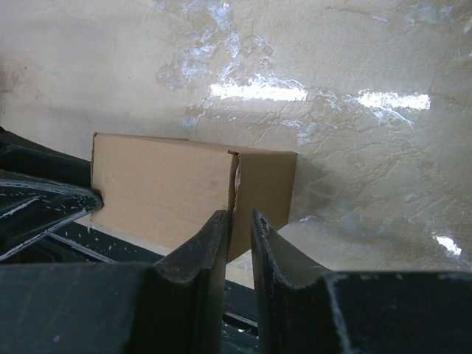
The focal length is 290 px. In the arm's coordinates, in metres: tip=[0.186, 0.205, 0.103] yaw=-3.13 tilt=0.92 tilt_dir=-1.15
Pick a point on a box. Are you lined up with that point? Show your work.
Box: pixel (163, 186)
Where the gripper would land if lowered straight down: (266, 207)
Error right in the picture ≈ -0.047 m
Error up in the picture ≈ 0.015 m
Picture right, in the arm's axes = (cos(yaw), sin(yaw)) = (cos(-3.13), sin(-3.13)) = (-1.000, -0.012)
Picture up, in the arm's axes = (-sin(yaw), cos(yaw)) = (0.012, -1.000)
Move = error right · picture right + error up · picture up = -0.047 · (-1.000, -0.012) + 0.015 · (0.012, -1.000) = (0.047, -0.014) m
Target = tip + move = (0.186, 0.205) + (0.047, -0.014) = (0.233, 0.191) m
Length of the move = √(0.047² + (-0.014)²) = 0.049 m
Lined up (within 0.02 m)? 0.049 ≥ 0.02, so no
